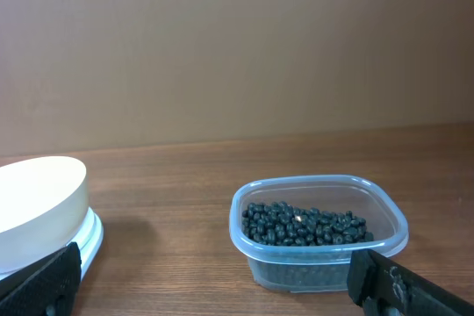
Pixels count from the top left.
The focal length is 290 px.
> Suppose the photo fades out column by column, beginning on the left. Is the round plain white bowl at (14,211) gone before the middle of the picture?
Options: yes | no
yes
> To retreat from the round plain white bowl at (14,211), should a gripper at the image's centre head right or left in the picture?
Options: right | left
right
